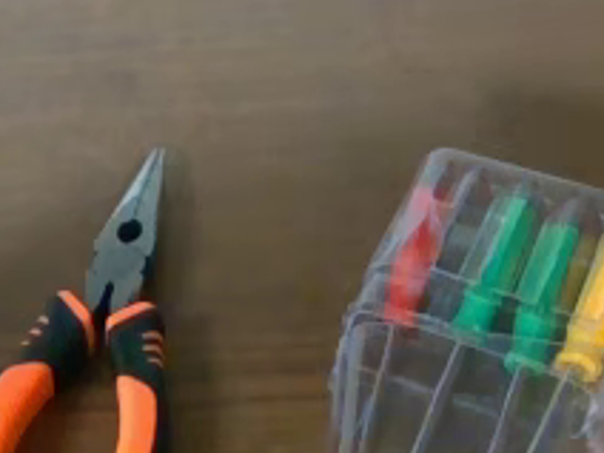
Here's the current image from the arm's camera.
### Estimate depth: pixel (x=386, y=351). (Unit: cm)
27.5 cm

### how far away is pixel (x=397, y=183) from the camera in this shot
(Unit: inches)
13.2 in

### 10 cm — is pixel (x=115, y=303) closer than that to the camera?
no

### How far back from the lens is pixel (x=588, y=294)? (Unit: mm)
283 mm

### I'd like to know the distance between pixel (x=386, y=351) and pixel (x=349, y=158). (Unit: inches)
3.6 in

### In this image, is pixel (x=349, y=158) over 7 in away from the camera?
yes

